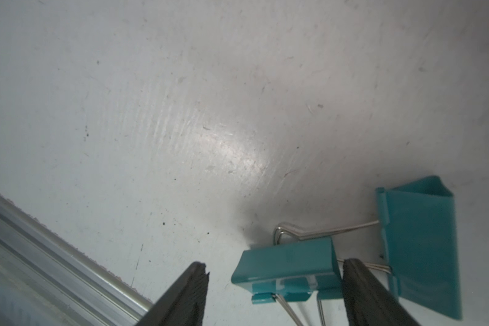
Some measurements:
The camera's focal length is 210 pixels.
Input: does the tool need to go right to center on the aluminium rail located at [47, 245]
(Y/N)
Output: N
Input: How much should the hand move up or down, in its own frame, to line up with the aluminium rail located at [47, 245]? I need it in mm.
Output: down by 50 mm
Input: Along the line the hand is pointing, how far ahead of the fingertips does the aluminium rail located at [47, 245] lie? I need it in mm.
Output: 50 mm
